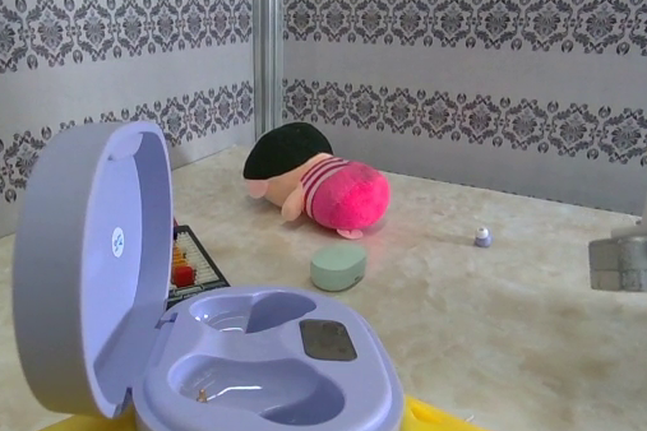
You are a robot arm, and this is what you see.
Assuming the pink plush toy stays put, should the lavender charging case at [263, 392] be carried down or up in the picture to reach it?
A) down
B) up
B
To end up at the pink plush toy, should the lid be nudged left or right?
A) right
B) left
A
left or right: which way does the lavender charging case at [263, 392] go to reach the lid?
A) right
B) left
B
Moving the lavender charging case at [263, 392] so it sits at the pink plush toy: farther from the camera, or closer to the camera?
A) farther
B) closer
A
